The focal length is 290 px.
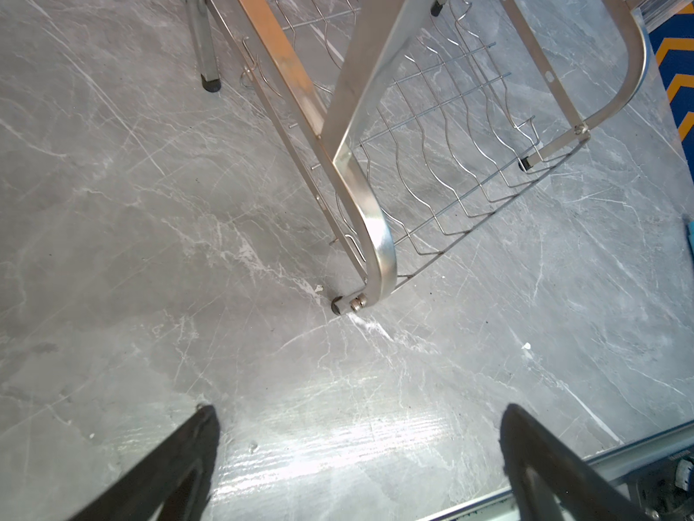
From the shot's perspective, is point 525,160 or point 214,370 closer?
point 214,370

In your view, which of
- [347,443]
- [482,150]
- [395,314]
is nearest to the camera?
[347,443]

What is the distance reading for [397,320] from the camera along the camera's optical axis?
287 mm

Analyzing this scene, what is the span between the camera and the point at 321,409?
0.25 meters

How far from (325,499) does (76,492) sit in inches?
6.64

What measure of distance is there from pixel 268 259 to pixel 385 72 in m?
0.20

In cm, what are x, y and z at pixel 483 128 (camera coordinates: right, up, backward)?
(17.9, 16.0, -36.8)

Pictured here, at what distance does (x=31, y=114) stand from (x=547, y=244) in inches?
20.53

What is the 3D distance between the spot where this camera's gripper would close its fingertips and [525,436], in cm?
4.9

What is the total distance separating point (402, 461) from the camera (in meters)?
0.26

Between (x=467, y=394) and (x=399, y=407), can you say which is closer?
(x=399, y=407)

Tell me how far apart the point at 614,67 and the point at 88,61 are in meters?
0.76

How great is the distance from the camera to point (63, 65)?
246 millimetres

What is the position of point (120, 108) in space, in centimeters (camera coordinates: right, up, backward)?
(-18.8, 11.9, -25.2)

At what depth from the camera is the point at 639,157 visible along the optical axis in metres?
0.46

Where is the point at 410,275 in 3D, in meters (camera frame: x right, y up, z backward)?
(0.066, -0.014, -0.298)

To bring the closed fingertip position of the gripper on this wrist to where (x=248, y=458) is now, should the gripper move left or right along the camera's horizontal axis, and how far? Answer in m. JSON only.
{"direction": "left", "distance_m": 0.080}

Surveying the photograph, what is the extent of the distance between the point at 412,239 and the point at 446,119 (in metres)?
0.16

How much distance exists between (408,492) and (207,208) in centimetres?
29.3

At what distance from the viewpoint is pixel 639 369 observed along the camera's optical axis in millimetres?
369

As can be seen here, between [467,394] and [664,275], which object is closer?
[467,394]

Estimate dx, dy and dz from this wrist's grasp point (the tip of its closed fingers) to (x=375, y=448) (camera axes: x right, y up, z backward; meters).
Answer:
(0.022, -0.106, -0.164)

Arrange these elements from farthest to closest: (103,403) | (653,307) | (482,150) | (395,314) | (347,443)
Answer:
(653,307) > (482,150) > (395,314) > (347,443) > (103,403)

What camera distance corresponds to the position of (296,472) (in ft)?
0.79

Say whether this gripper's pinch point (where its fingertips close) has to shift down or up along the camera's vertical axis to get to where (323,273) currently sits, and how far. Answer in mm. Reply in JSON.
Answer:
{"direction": "up", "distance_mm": 38}

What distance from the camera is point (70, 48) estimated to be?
25.0 centimetres

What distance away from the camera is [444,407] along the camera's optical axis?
284 millimetres
